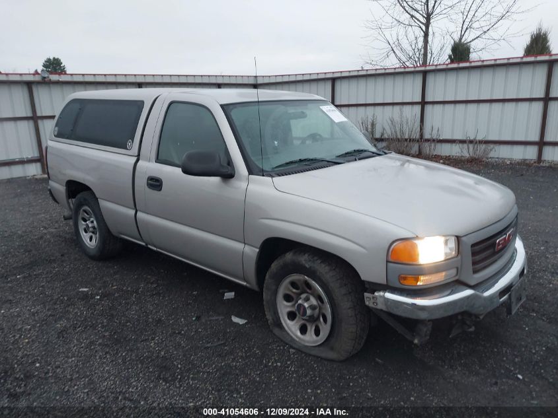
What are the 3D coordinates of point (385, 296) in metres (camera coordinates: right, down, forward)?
(0.64, 0.52, 2.62)

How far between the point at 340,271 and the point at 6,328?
288cm

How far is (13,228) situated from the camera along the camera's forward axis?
6.82 metres

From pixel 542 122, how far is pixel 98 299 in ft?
36.7

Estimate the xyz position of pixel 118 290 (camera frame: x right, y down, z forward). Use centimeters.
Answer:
(-160, 82, 439)

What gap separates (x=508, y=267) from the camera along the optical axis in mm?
3150

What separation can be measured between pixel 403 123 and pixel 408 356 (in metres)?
11.1

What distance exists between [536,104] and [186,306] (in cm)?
1075

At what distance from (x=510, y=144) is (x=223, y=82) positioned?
30.0 ft

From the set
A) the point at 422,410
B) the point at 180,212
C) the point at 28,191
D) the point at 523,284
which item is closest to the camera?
the point at 422,410

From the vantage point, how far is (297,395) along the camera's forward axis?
280 centimetres

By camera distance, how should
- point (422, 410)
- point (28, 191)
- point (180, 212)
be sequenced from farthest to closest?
point (28, 191) > point (180, 212) > point (422, 410)

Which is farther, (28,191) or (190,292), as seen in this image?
(28,191)

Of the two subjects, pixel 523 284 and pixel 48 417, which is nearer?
pixel 48 417

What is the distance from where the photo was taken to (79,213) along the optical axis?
204 inches

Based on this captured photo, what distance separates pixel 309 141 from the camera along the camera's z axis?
380 centimetres

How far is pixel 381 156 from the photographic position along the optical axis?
403 cm

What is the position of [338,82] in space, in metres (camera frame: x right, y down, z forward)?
(1.92, -4.12, 14.29)

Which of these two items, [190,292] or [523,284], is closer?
[523,284]

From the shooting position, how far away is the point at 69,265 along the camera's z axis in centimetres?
509

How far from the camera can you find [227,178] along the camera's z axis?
3.36 m

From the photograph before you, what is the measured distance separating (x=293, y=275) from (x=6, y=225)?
19.5 ft

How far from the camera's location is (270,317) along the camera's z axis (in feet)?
11.0
